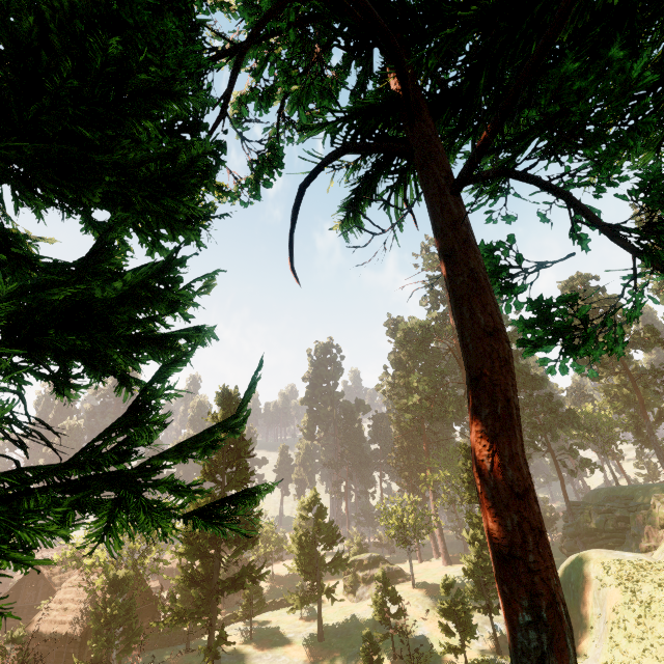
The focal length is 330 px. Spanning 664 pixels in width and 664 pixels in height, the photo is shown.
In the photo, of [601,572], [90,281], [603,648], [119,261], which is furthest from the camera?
[601,572]

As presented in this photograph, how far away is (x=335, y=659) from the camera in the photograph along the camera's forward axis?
101 feet

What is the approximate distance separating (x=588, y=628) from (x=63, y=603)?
48.6 meters

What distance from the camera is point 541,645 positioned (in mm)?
2855

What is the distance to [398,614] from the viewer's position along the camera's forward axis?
2903 cm

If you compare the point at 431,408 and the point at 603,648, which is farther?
the point at 431,408

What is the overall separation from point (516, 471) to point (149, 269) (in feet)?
19.7

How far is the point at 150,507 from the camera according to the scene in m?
2.42

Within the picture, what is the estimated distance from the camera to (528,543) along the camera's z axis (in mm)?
3156

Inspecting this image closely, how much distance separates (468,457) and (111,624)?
33639 millimetres

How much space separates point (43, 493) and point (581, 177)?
342 inches

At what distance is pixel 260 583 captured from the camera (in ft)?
185

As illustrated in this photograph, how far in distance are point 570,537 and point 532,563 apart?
58.0m

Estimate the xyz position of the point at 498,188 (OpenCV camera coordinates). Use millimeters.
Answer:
(3250, -2805, 6480)

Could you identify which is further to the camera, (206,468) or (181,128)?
(206,468)

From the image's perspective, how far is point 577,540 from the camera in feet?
146

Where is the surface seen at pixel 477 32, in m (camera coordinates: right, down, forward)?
(2.21, -4.53, 5.02)

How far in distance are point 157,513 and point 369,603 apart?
1920 inches

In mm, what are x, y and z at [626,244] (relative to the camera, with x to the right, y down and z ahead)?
(4793, -1429, 5410)

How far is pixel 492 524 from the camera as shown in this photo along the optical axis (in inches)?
133

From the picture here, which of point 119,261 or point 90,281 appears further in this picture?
point 119,261

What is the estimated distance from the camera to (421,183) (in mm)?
5469

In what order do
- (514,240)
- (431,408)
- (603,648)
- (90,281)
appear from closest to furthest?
(90,281) < (514,240) < (603,648) < (431,408)
